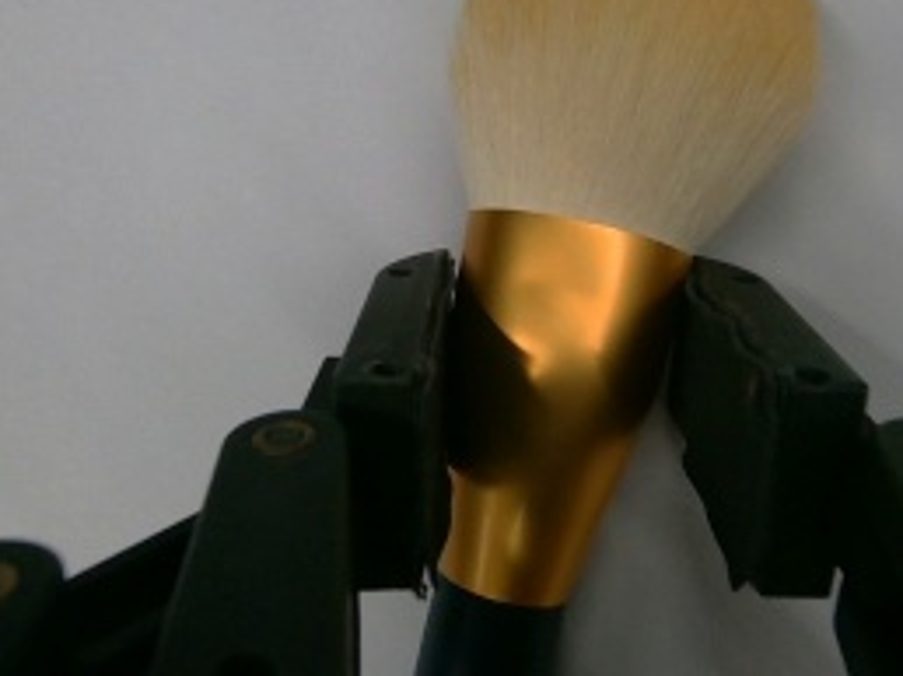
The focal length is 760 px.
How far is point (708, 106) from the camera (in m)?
0.074
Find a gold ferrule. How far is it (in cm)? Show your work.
Pixel: (565, 299)
Opposite edges: (507, 602), (583, 221)
Span in the image = sqrt((583 - 507)**2 + (602 - 221)**2) = 389 px
Actual span ~ 4.0 cm
Depth = focal length * actual span / span in the image = 760 * 4.0 / 389 = 7.8 cm
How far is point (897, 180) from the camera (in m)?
0.112
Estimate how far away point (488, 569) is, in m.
0.078
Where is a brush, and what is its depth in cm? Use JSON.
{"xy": [635, 54], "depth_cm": 7.4}
